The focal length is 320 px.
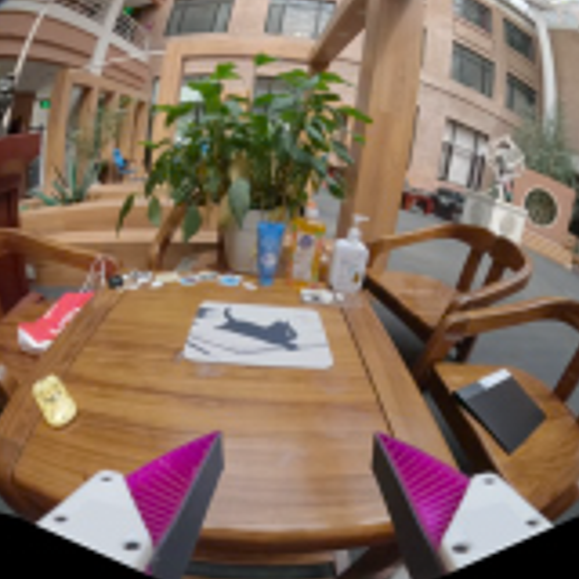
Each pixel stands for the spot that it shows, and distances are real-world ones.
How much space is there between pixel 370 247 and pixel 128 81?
7.628 m

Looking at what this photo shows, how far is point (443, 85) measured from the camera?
5.775 meters

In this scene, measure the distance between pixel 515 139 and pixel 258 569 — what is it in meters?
9.583

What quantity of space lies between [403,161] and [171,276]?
151.3 cm

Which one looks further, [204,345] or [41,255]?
[41,255]

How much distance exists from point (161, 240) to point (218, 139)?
16.91 inches

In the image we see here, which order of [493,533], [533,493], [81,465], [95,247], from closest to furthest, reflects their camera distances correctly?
[493,533]
[81,465]
[533,493]
[95,247]

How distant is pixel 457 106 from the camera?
237.49 inches

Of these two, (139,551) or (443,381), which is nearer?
(139,551)

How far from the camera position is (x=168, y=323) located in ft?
1.936

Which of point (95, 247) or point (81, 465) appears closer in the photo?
point (81, 465)

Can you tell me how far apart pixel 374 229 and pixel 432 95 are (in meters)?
6.632

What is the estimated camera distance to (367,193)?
176.6 centimetres

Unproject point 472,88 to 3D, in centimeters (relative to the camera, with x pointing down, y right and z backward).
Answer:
(-531.1, 454.3, -574.2)

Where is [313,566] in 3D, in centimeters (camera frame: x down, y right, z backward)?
(68.9, 5.5, -56.2)

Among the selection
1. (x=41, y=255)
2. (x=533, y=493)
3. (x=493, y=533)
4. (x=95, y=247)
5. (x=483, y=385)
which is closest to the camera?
(x=493, y=533)

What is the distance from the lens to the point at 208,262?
1.422 m

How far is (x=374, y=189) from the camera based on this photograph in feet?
5.765

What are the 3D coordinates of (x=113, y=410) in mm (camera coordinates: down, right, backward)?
(163, -249, -371)

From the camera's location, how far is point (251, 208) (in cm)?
117.1

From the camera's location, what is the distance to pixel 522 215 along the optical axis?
4.648 metres

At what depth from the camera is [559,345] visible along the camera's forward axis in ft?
6.327

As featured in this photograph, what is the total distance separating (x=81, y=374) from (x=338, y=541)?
449mm
